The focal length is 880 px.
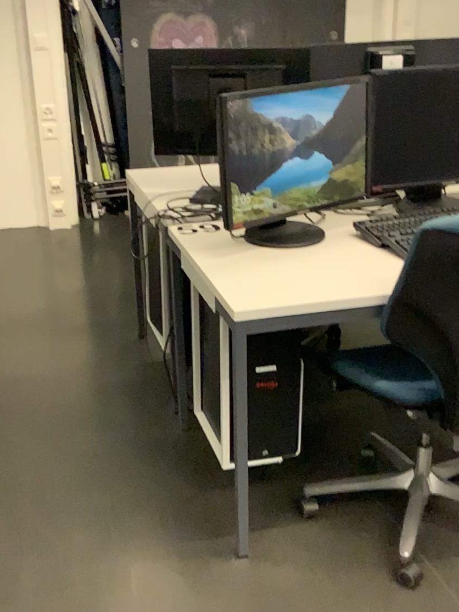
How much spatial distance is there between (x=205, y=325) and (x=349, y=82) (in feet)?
2.89

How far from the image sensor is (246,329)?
2121mm

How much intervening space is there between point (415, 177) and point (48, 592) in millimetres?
1672

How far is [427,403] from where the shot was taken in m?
2.29

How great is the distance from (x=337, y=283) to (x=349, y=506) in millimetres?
748

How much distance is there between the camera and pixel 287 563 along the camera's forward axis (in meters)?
2.33

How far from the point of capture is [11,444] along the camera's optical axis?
2.96m

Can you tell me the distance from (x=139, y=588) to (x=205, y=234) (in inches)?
42.6

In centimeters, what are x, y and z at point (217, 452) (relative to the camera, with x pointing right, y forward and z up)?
(-4, 269, -45)

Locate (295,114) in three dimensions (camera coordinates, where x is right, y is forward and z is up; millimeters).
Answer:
(192, 2574, 552)

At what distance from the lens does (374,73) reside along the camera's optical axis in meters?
2.77

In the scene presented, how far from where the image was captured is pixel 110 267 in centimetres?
467

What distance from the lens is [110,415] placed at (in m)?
3.15

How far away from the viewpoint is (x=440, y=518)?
2.53 m

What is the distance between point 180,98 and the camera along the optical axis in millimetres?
3093

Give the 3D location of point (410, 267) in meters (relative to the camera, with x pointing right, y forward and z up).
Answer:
(0.43, 2.08, 0.09)
